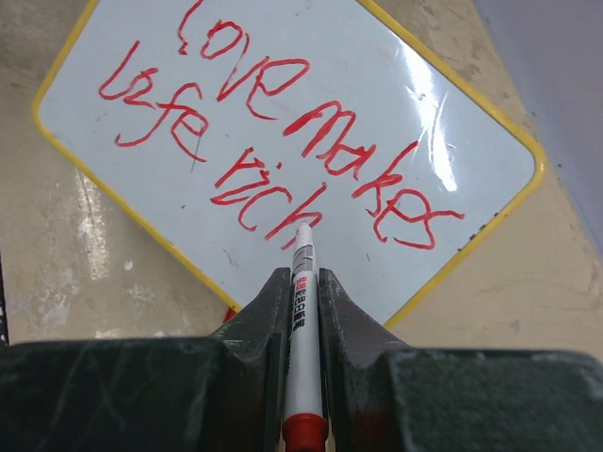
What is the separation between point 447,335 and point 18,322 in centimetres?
43.6

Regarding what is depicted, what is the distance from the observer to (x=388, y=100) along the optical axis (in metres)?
0.222

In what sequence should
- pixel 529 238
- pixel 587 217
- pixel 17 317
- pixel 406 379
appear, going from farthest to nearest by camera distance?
pixel 587 217 → pixel 529 238 → pixel 17 317 → pixel 406 379

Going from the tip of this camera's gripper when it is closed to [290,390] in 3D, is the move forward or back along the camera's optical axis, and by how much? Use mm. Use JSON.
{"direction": "back", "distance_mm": 64}

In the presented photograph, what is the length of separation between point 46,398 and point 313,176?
0.682 feet

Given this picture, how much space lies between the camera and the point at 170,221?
0.251 metres

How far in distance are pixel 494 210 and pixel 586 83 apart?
45.0 centimetres

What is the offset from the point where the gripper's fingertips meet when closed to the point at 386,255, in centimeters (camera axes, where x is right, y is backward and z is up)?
(5.0, -8.3, 0.3)

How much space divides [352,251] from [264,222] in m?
0.060

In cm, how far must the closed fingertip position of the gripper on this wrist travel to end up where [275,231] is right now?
9.4

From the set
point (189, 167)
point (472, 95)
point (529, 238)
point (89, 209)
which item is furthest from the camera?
point (529, 238)

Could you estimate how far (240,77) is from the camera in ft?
0.756

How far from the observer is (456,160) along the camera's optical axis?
22.2 centimetres

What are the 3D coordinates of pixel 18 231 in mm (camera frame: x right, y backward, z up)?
(-280, -352, 1)

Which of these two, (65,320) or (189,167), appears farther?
(65,320)

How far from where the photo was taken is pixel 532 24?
0.566m

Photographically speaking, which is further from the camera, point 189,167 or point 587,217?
point 587,217

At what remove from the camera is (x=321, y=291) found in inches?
4.61

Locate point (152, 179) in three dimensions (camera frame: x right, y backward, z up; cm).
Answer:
(-10.5, -24.8, 3.5)

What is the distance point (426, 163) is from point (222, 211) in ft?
0.433

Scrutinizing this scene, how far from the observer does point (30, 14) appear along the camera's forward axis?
16.58 inches

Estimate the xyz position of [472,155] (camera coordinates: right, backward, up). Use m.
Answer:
(0.098, -0.221, 0.046)

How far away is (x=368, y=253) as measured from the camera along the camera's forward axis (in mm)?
233

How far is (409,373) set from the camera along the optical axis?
0.110 ft

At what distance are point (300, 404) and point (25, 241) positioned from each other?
0.383m

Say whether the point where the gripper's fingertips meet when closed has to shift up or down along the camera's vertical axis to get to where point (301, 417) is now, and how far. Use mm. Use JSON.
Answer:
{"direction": "down", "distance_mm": 21}

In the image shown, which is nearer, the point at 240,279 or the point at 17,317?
the point at 240,279
